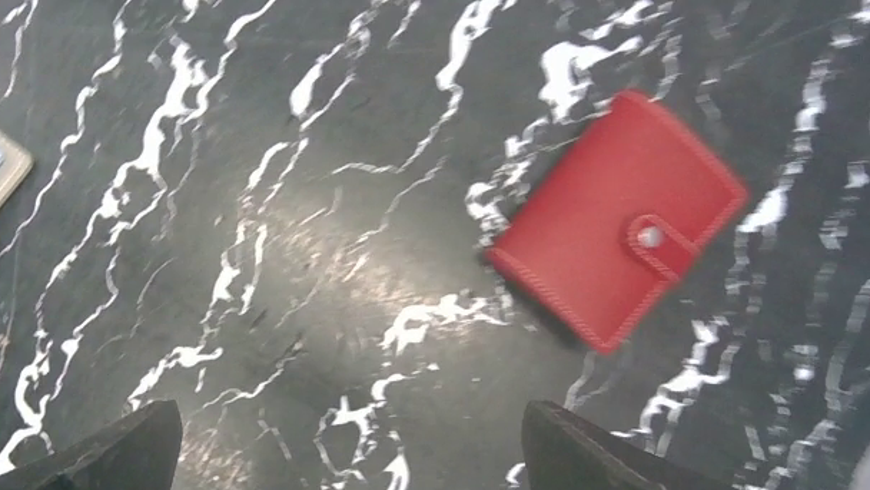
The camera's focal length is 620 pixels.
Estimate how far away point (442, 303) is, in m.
0.306
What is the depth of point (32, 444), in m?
0.294
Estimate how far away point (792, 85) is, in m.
0.317
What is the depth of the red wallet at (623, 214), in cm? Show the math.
Actual span ≈ 10.6 cm
Edge pixels: (546, 306), (693, 133)
Apparent span = √((693 - 546)² + (306 - 133)²) = 227 px
Distance = focal length · actual span / apparent span = 620 · 10.6 / 227 = 29.0 cm
